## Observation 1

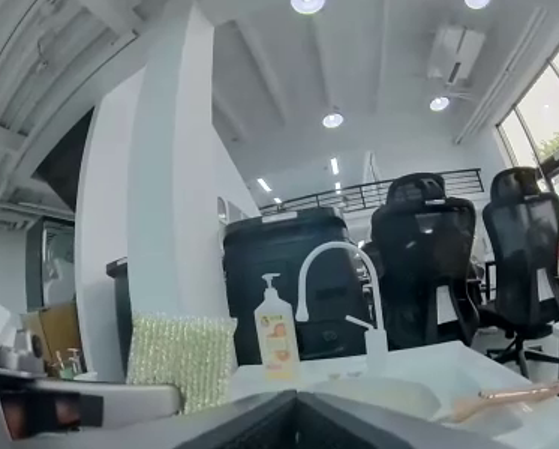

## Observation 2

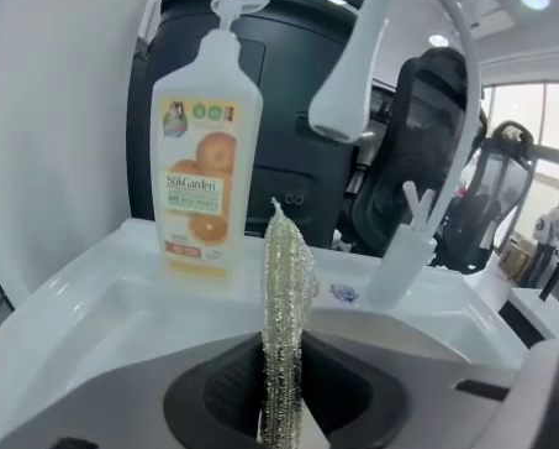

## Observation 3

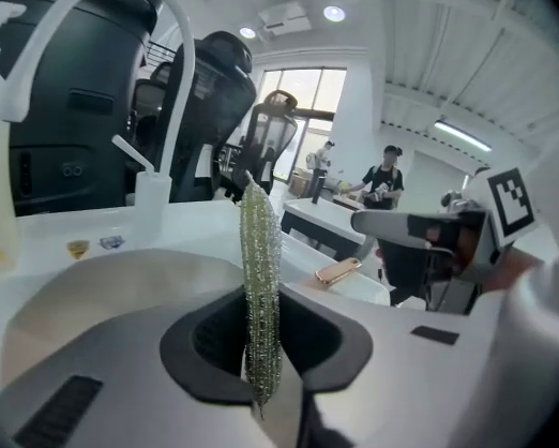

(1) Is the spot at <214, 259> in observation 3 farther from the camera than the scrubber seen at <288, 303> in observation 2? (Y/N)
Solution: Y
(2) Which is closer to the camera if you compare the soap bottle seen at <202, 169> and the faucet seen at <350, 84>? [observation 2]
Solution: faucet
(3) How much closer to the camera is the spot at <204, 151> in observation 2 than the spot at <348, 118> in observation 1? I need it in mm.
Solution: 5288
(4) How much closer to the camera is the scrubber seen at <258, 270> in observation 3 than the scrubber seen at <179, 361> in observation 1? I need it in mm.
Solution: 65
